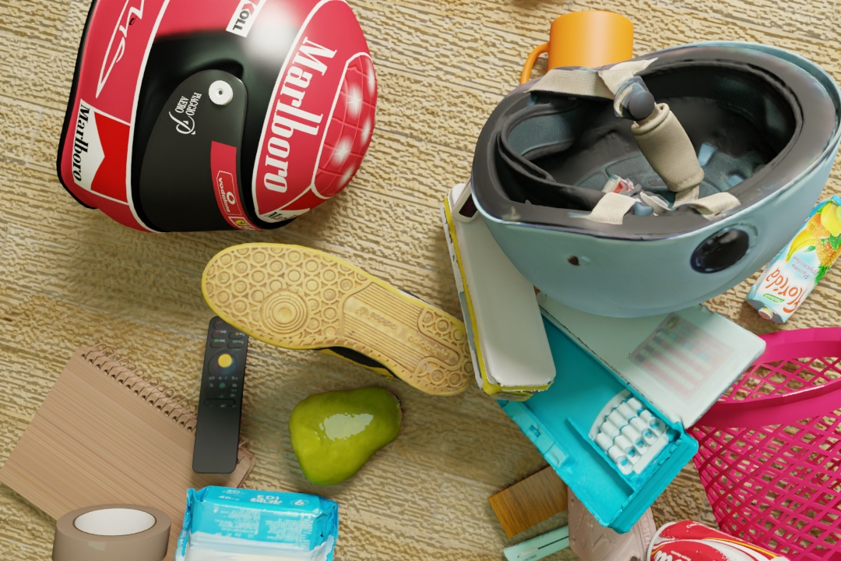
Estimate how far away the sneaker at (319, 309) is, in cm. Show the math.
Edges: (202, 271), (470, 356)
True size parallel to the image plane ~ 25.1 cm
Size in the image = sqrt((470 - 202)**2 + (356 - 271)**2) = 281 px
Focal length ~ 710 px
Depth = focal length * true size / size in the image = 710 * 25.1 / 281 = 63.4 cm
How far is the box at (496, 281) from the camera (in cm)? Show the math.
Edges: (465, 184), (520, 400)
True size parallel to the image plane ~ 19.7 cm
Size in the image = sqrt((520 - 465)**2 + (400 - 184)**2) = 223 px
Depth = focal length * true size / size in the image = 710 * 19.7 / 223 = 62.7 cm
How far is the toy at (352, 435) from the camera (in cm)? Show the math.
Edges: (288, 426), (401, 426)
True size parallel to the image plane ~ 10.7 cm
Size in the image = 401 - 288 = 113 px
Depth = focal length * true size / size in the image = 710 * 10.7 / 113 = 67.2 cm
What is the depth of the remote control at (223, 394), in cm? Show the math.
Edges: (226, 322), (211, 474)
True size parallel to the image plane ~ 14.8 cm
Size in the image = sqrt((226 - 211)**2 + (474 - 322)**2) = 153 px
Depth = focal length * true size / size in the image = 710 * 14.8 / 153 = 68.7 cm
